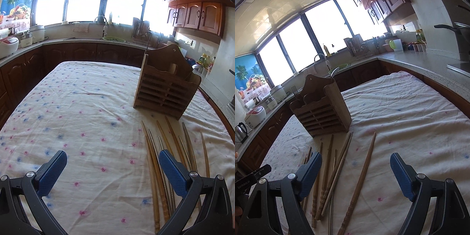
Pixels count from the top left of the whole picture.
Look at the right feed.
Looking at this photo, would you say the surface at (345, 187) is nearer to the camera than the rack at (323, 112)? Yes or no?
Yes
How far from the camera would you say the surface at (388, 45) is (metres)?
1.281 metres
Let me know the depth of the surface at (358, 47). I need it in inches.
54.1 inches
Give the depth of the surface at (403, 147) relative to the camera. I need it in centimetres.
19.4 centimetres
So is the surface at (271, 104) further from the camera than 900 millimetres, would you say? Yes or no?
Yes
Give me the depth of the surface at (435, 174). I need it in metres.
0.120 metres
